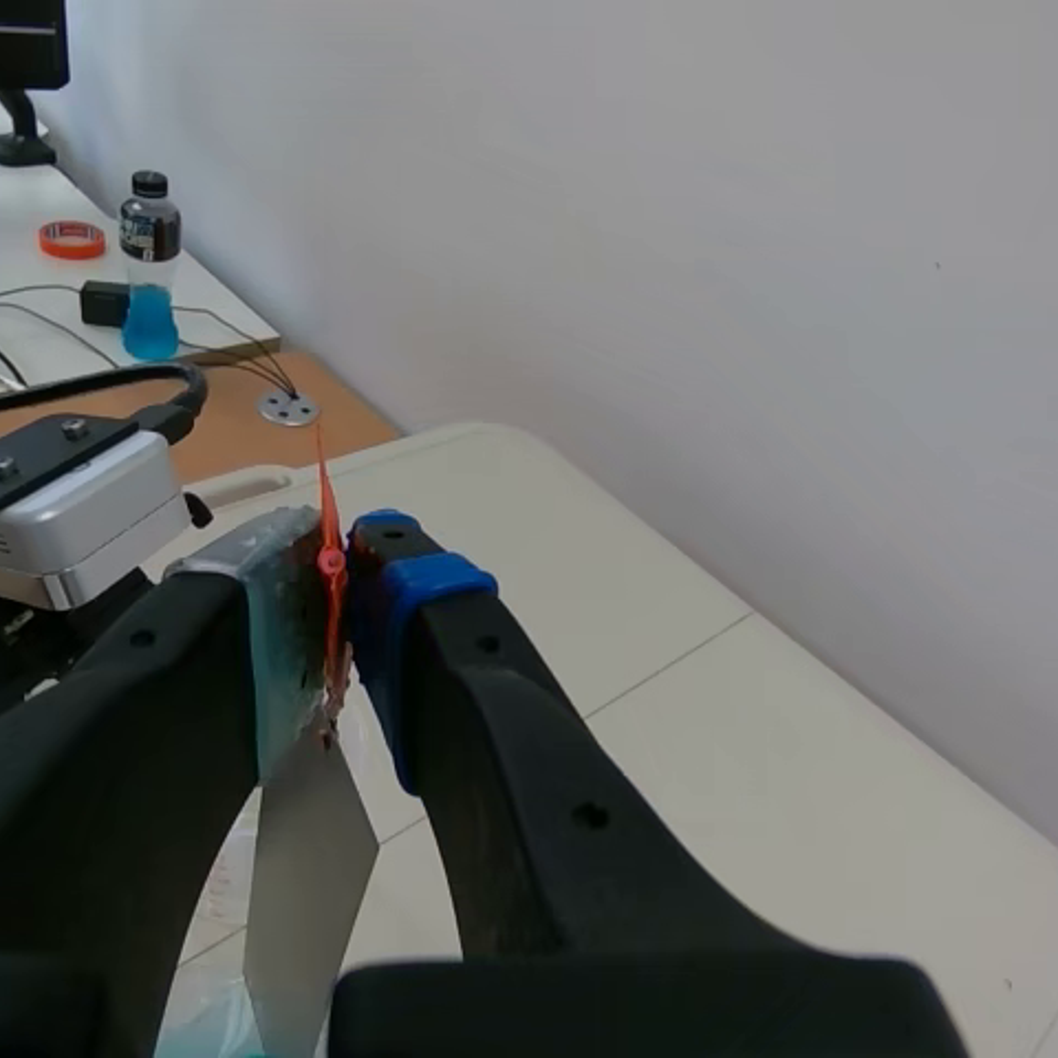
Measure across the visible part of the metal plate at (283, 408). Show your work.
Real size ≈ 7.7 cm
Edges: (258, 404), (319, 413)
Size in pixels = √((319 − 258)² + (413 − 404)²) = 62 px
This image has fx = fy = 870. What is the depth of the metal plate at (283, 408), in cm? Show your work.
Depth = focal length × real size ÷ size in pixels = 870 × 7.7 ÷ 62 = 108.0 cm
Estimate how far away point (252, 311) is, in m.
1.251
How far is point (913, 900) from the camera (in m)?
0.449
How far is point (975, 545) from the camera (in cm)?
60.0
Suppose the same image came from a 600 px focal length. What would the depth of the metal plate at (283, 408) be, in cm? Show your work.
Depth = focal length × real size ÷ size in pixels = 600 × 7.7 ÷ 62 = 74.5 cm
